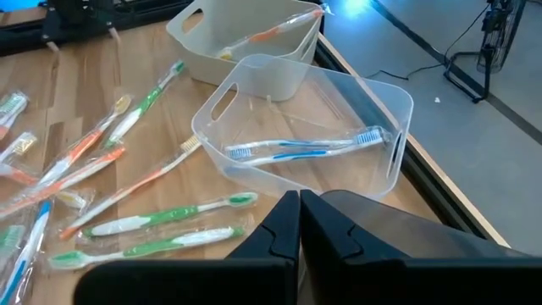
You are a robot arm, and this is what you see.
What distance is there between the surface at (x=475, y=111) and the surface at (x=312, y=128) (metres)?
1.559 metres.
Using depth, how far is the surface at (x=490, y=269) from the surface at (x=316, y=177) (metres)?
0.282 metres.
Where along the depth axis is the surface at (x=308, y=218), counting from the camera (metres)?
0.083 metres.
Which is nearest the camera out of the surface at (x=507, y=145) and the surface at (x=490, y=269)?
The surface at (x=490, y=269).
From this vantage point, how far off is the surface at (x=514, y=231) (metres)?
1.099 metres.
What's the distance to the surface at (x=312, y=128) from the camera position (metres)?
0.362 metres.
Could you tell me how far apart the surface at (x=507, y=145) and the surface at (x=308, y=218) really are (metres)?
1.711 metres.
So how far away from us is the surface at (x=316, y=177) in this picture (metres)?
0.315 metres.
